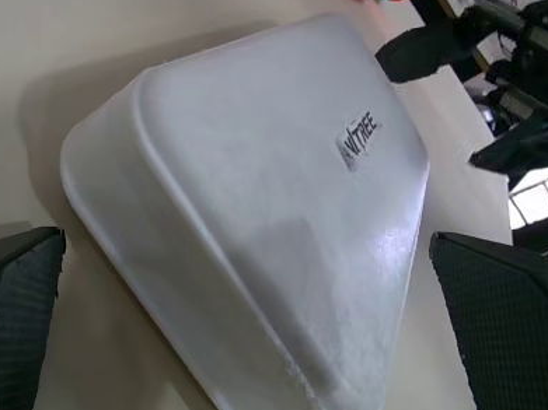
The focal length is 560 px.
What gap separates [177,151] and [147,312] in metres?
0.041

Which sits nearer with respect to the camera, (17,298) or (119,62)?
(17,298)

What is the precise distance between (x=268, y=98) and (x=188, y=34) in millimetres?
68

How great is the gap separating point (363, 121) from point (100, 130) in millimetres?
107

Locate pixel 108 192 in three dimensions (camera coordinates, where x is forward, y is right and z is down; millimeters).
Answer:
(98, -30, -2)

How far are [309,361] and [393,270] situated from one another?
5.7 cm

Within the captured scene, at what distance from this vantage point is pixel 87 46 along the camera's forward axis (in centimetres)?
13.4

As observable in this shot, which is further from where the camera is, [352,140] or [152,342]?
[352,140]

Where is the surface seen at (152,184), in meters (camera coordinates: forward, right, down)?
(0.093, -0.021, -0.004)

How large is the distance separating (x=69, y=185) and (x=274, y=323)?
46 millimetres

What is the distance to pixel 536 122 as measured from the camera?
260 millimetres

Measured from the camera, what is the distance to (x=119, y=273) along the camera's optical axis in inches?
4.18

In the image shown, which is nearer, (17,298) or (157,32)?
(17,298)

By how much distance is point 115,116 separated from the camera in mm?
93

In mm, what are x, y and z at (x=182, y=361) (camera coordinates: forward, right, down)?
(118, -20, 34)

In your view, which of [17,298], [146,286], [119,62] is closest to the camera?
[17,298]

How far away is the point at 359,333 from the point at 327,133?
0.059 metres

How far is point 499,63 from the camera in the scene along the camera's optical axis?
0.961 feet

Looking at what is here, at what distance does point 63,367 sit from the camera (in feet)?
0.308

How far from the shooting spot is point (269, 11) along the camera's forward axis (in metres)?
0.266

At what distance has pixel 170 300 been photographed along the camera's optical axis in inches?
4.03

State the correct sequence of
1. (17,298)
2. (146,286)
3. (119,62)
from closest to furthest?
(17,298), (146,286), (119,62)

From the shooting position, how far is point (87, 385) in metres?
0.096
